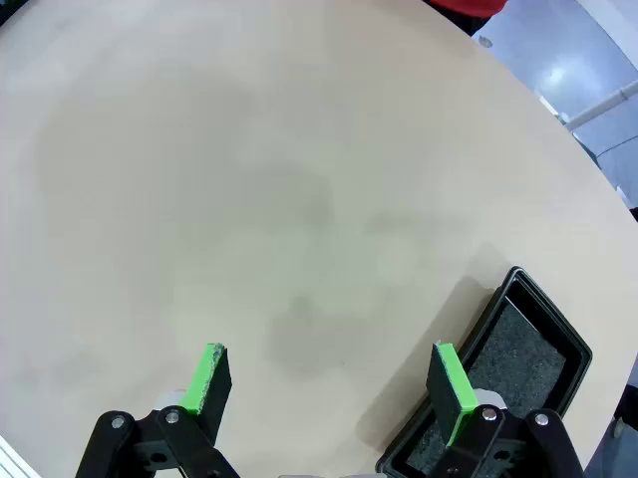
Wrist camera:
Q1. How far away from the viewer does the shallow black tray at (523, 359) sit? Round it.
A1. That's 10 inches.

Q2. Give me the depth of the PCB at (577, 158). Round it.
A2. There isn't a PCB in this view.

